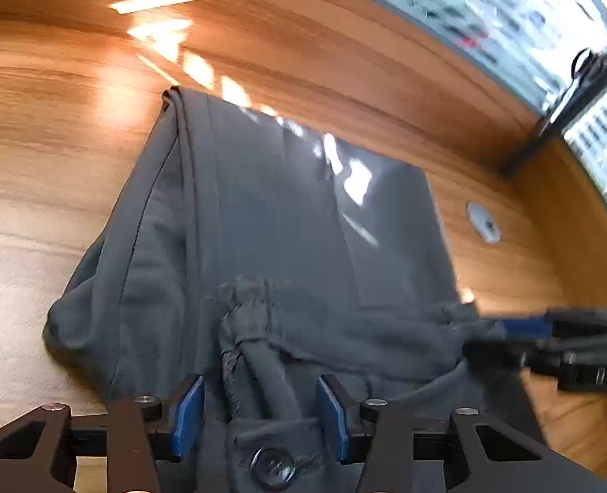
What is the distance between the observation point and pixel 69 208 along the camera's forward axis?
8.31 inches

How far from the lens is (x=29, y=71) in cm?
26.3

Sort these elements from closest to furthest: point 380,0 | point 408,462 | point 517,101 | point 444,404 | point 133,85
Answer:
1. point 408,462
2. point 444,404
3. point 133,85
4. point 380,0
5. point 517,101

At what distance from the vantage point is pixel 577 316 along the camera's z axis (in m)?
0.245

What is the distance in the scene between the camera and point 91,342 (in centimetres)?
15.2

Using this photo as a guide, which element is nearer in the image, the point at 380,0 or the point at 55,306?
the point at 55,306

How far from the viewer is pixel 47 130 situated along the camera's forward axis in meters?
0.237

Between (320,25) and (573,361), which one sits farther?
(320,25)

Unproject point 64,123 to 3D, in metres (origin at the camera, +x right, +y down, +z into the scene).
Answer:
(-0.163, -0.089, 0.248)

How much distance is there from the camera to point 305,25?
39.5 centimetres

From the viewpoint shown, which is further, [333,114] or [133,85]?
[333,114]

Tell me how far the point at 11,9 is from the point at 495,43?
0.537 meters

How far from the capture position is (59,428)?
7.2 cm

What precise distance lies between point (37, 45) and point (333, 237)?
1.022ft

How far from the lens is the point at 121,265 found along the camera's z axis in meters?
0.183

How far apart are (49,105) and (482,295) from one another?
16.02 inches

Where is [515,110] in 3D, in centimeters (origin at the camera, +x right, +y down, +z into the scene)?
(29.4, -19.1, 50.2)

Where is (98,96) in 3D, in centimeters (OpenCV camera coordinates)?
(-15.4, -11.8, 27.9)

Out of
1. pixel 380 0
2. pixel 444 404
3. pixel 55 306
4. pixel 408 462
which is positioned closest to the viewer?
pixel 408 462

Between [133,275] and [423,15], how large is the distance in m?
0.403

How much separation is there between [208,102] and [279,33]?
0.152 metres

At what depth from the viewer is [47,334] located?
0.162m

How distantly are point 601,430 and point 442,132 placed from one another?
434mm
